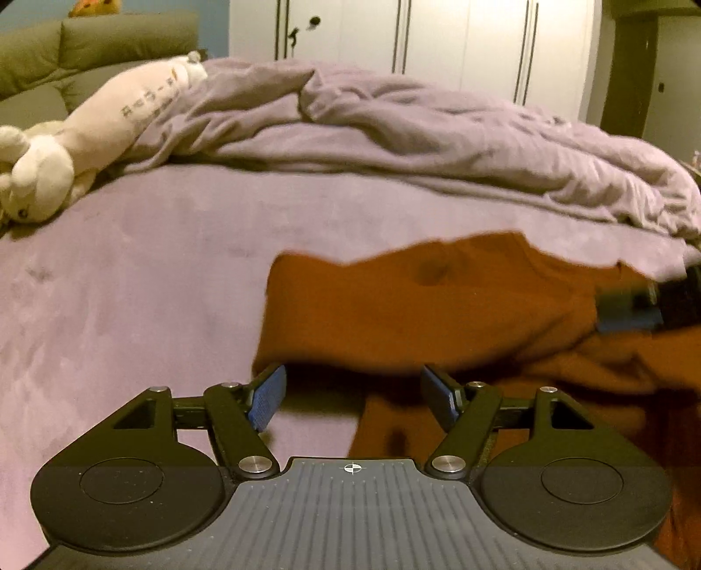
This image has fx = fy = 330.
Q: Quick sanity check: the bed at (131, 272) more than 10 centimetres out from the camera? Answer in JSON.
A: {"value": true}
Q: Point (546, 190) — depth, in cm? Answer in JSON.
A: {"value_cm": 49.5}
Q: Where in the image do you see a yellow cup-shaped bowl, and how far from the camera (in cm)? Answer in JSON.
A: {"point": null, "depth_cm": null}
